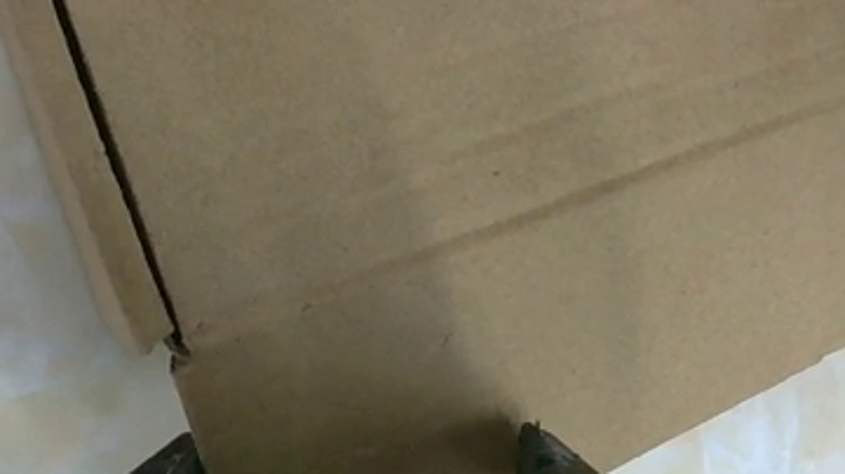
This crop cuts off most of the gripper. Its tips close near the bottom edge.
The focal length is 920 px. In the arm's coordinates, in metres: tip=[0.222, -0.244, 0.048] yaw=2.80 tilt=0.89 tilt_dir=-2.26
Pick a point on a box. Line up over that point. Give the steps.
Box: at (475, 102)
Where the gripper would land: (365, 454)
Offset right in the image ≈ 0.010 m
Offset up in the image ≈ 0.053 m
Image right, in the arm's axes = (cos(yaw), sin(yaw)) = (cos(2.80), sin(2.80)) = (-0.942, 0.335)
Image up, in the arm's axes = (-sin(yaw), cos(yaw)) = (-0.335, -0.942)
Move = offset right × image right + offset up × image up = 0.010 × (-0.942, 0.335) + 0.053 × (-0.335, -0.942) = (-0.027, -0.047) m
New position = tip + move = (0.222, -0.244) + (-0.027, -0.047) = (0.195, -0.291) m
Distance to move = √((-0.027)² + (-0.047)²) = 0.054 m
Lined up before the move (within 0.02 m)? 0.054 ≥ 0.02, so no
